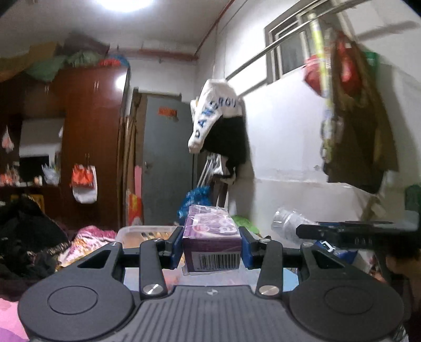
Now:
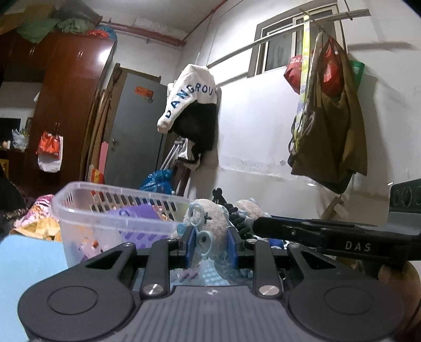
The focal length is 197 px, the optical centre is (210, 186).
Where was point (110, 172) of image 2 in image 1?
[147, 195]
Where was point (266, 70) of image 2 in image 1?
[283, 73]
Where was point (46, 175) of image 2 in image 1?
[84, 207]
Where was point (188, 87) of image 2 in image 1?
[212, 103]
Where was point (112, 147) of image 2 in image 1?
[146, 170]
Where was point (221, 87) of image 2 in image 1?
[244, 97]
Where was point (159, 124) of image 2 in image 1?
[190, 145]
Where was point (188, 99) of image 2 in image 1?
[214, 116]
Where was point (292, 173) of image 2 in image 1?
[329, 181]
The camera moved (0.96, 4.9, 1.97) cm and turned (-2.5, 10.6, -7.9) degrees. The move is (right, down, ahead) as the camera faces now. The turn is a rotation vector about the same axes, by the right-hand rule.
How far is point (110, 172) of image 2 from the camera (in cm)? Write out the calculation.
In image 1: (147, 195)
Lens distortion: too large to triangulate
Depth ~ 243.7 cm
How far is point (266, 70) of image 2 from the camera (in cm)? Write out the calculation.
In image 1: (283, 73)
Lens distortion: too large to triangulate
Depth ~ 123.6 cm
